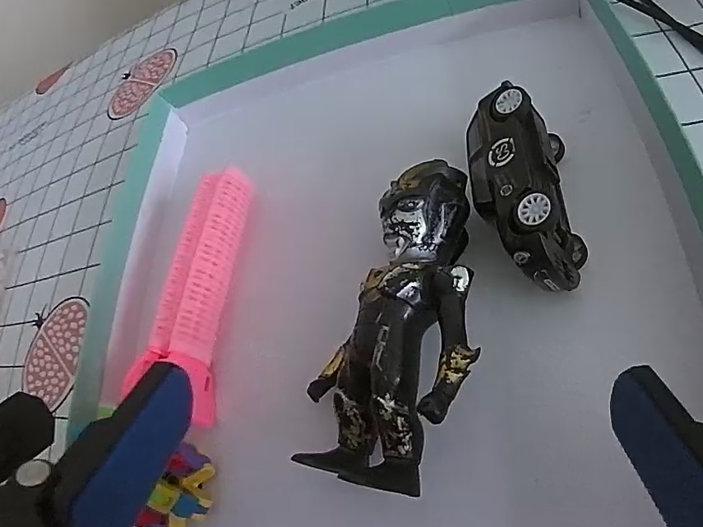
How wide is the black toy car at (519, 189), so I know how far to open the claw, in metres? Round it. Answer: 0.03 metres
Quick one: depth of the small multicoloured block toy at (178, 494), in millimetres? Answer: 140 millimetres
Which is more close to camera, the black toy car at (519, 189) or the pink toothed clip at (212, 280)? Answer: the black toy car
